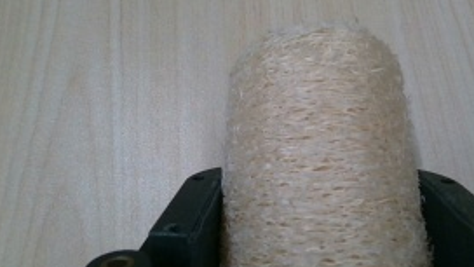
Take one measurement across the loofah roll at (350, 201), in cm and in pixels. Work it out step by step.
Real size ≈ 3.8 cm
Endpoints: (225, 201), (419, 201)
Apparent size = 419 - 225 = 194 px
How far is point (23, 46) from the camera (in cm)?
13.9
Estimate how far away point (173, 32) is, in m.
0.139
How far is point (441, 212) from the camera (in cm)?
7.6
